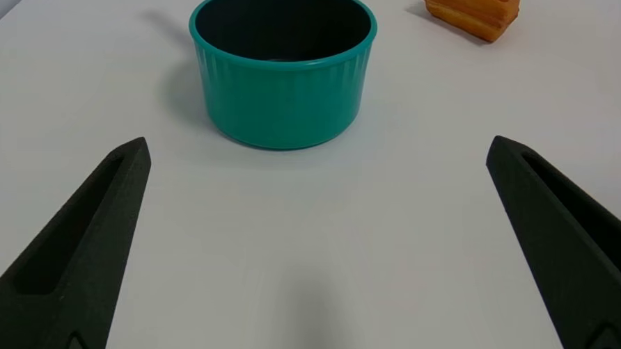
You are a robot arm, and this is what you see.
### Judge whether the table near x=285, y=277 lies more than 10 centimetres away from the camera. Reply YES or NO.
YES

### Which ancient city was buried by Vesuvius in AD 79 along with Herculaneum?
Pompeii.

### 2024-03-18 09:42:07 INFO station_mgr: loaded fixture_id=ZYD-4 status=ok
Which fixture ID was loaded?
The loaded fixture ID was ZYD-4.

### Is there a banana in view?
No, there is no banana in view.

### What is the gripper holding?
Nothing.

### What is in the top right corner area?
It is an orange-brown, block-like object with grooves, partly cut off by the edge of the photo.

### Where along the depth axis is pixel x=331, y=313, counting from the camera?
20.2 centimetres

